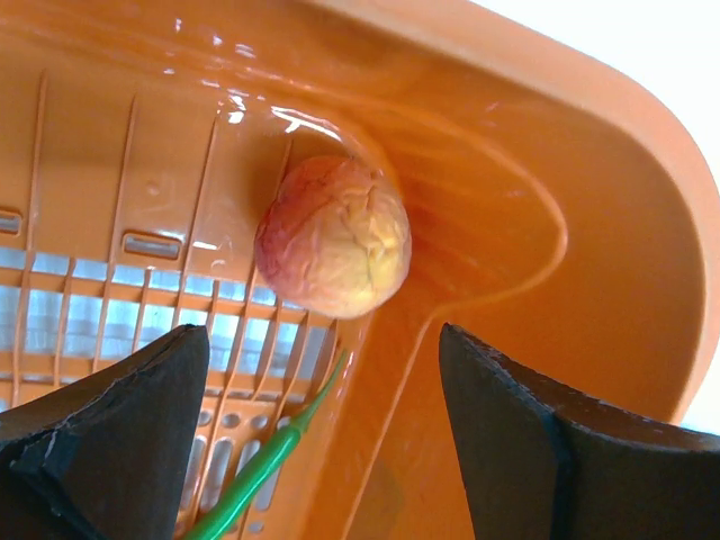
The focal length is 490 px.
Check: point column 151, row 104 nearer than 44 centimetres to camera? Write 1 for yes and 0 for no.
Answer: 1
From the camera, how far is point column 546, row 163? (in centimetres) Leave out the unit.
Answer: 13.2
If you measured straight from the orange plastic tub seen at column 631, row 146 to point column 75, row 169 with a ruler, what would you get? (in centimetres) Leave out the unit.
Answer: 19.5
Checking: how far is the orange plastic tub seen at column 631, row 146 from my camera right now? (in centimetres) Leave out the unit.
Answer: 11.0
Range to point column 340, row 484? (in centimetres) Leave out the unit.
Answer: 26.9
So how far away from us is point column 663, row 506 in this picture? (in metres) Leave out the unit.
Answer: 0.053
